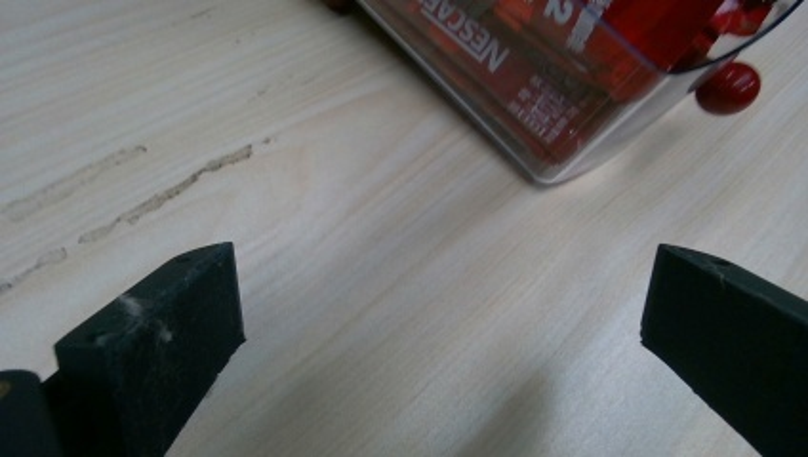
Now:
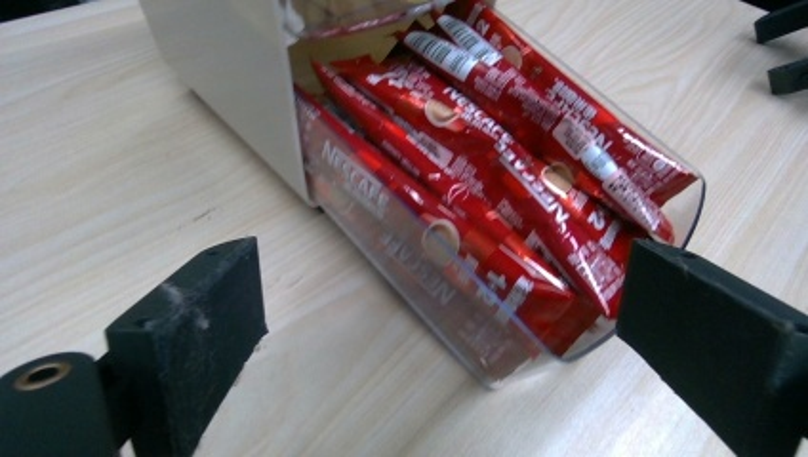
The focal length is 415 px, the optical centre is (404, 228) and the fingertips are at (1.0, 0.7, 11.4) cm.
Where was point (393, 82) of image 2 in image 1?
out of view
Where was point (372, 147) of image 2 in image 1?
out of view
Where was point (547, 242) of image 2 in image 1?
out of view
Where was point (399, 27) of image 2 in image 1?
out of view
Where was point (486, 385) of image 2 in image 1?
[540, 183]
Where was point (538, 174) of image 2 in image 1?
out of view
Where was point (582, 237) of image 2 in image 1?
out of view
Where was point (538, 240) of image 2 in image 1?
out of view
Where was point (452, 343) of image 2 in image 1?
[501, 135]
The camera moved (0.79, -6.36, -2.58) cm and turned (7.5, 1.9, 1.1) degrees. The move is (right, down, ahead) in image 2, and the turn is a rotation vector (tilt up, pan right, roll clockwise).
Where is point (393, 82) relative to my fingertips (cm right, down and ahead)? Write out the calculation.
In image 1: out of view, so can't triangulate
Estimated depth ≈ 16.6 cm
Right of the camera = (x − centre x) × depth / focal length = (393 − 404) × 16.6 / 415 = -0.4 cm
Down from the camera = (y − centre y) × depth / focal length = (82 − 228) × 16.6 / 415 = -5.8 cm
Offset = (right, down, depth) − fingertips = (-0.4, -5.8, 16.6) − (1.0, 0.7, 11.4) = (-1.4, -6.5, 5.2) cm
Between the fingers? no
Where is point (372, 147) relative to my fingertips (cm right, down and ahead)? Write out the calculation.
In image 1: out of view, so can't triangulate
Estimated depth ≈ 16.1 cm
Right of the camera = (x − centre x) × depth / focal length = (372 − 404) × 16.1 / 415 = -1.2 cm
Down from the camera = (y − centre y) × depth / focal length = (147 − 228) × 16.1 / 415 = -3.1 cm
Offset = (right, down, depth) − fingertips = (-1.2, -3.1, 16.1) − (1.0, 0.7, 11.4) = (-2.2, -3.8, 4.7) cm
Between the fingers? no
